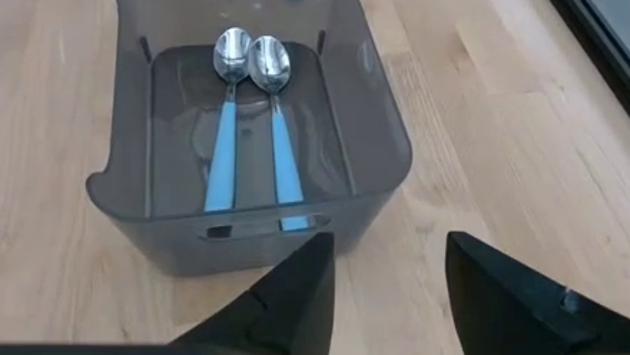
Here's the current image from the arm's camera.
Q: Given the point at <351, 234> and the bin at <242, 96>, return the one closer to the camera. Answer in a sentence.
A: Of the point at <351, 234> and the bin at <242, 96>, the lower depth value goes to the point at <351, 234>.
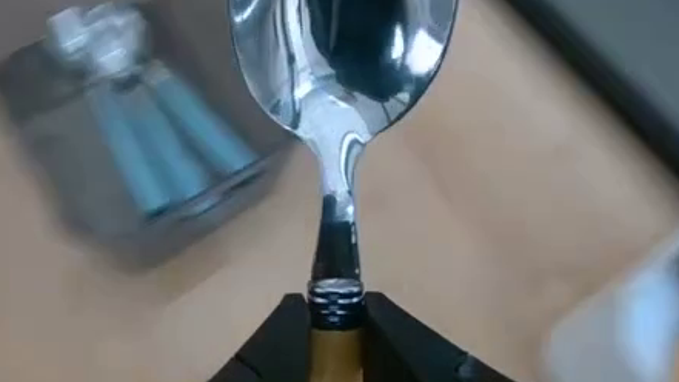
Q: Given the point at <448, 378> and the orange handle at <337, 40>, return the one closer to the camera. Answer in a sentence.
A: Of the point at <448, 378> and the orange handle at <337, 40>, the lower depth value goes to the point at <448, 378>.
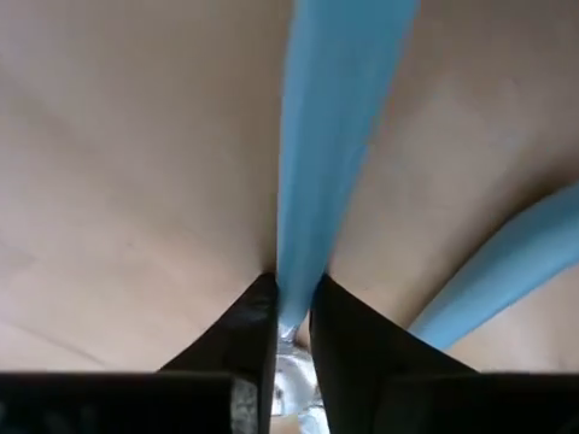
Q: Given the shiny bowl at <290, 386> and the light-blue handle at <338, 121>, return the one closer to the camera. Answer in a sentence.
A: Of the shiny bowl at <290, 386> and the light-blue handle at <338, 121>, the lower depth value goes to the light-blue handle.
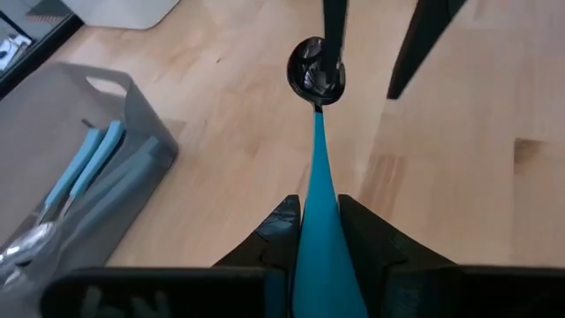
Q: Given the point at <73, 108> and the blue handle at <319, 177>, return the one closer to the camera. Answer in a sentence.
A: Of the point at <73, 108> and the blue handle at <319, 177>, the lower depth value goes to the blue handle at <319, 177>.
